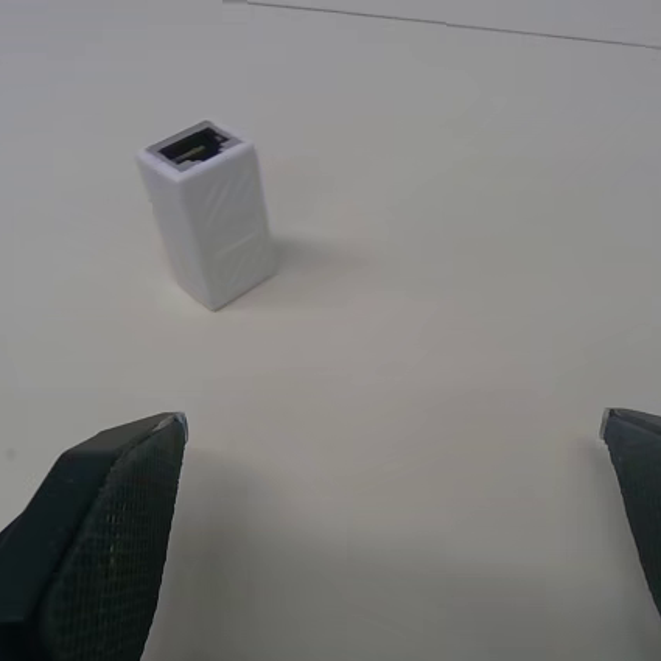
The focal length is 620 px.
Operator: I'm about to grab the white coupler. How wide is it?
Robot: Roughly 24 millimetres
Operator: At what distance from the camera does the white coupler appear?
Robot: Roughly 125 millimetres
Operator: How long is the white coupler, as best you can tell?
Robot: Roughly 37 millimetres
